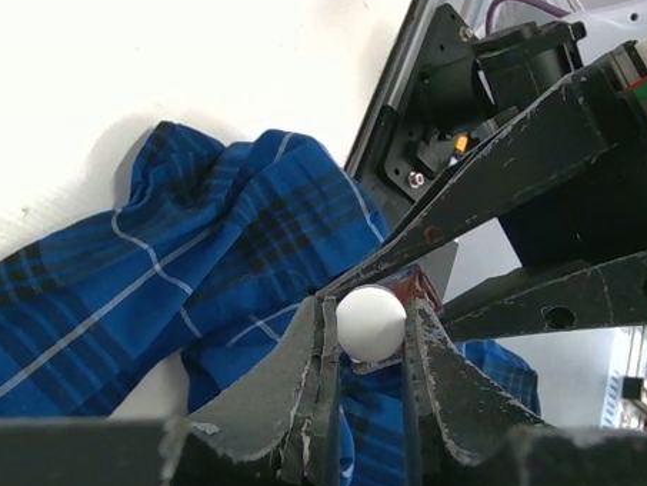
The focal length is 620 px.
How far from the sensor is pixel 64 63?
353 millimetres

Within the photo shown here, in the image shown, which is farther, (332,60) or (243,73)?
(332,60)

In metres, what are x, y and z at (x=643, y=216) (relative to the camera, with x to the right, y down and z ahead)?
(0.088, -0.007, 0.162)

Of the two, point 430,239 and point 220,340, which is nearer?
point 430,239

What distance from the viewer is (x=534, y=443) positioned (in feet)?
0.107

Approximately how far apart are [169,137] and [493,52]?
260 mm

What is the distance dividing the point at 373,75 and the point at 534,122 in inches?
14.28

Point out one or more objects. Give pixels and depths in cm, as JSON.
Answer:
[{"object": "white brush cap", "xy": [370, 323], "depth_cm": 12.7}]

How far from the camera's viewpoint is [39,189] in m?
0.339

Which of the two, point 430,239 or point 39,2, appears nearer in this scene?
point 430,239

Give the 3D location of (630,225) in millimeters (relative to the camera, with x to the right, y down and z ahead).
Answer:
(86, -5, 167)

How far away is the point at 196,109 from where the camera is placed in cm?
40.2

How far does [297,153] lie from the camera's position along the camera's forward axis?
0.375 metres

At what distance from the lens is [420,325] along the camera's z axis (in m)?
0.119

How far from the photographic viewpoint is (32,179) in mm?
338

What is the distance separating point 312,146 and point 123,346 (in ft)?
0.513

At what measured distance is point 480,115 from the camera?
0.524 meters

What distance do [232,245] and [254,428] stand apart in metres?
0.285
